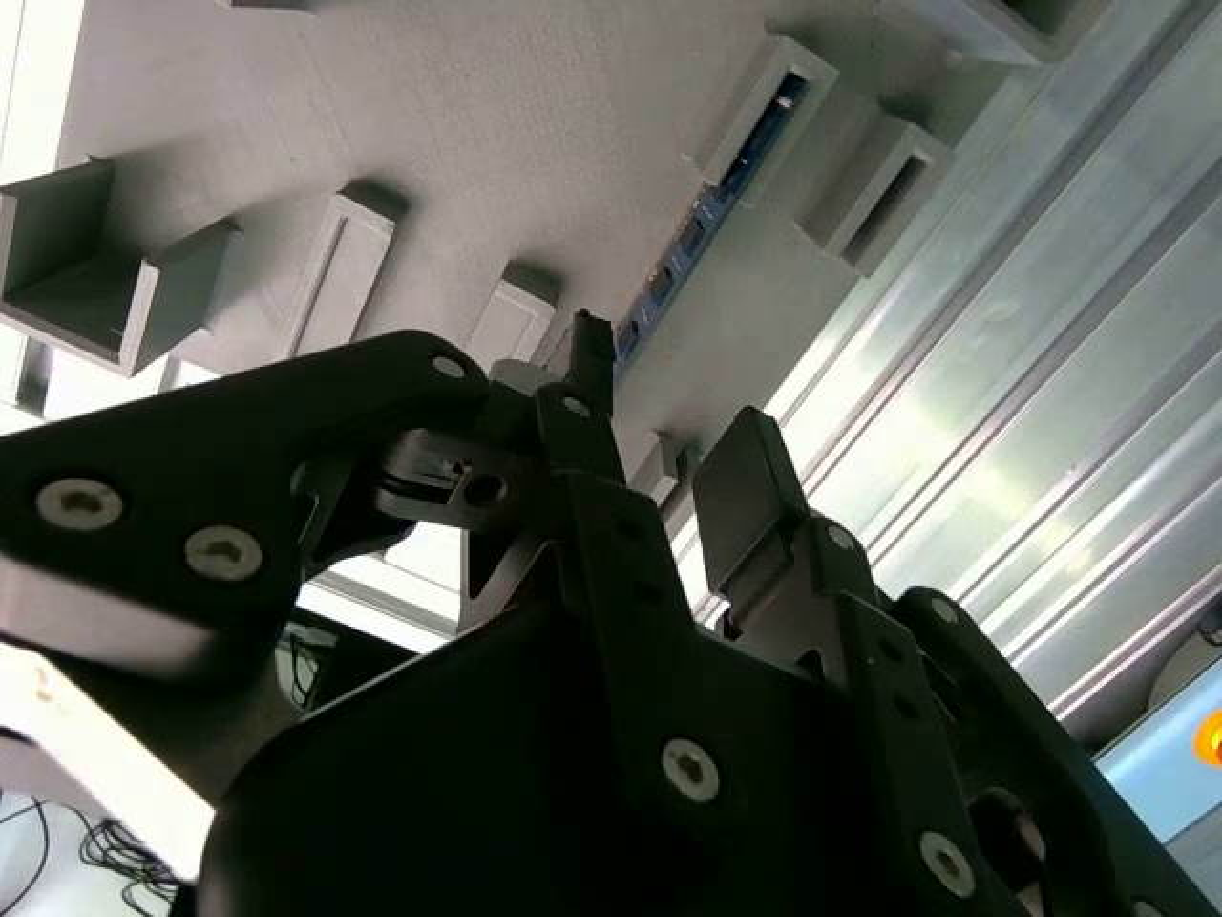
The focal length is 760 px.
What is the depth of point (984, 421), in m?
0.24
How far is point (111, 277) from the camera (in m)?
0.21
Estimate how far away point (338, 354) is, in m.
0.10
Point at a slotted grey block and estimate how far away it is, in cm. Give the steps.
Pixel: (340, 272)
Edge pixels: (309, 263), (371, 288)
Apparent size = √((371 − 309)² + (288 − 263)²) = 67 px
Physical size ≈ 1.7 cm
Distance = focal length × physical size ÷ apparent size = 760 × 1.7 ÷ 67 = 19.3 cm
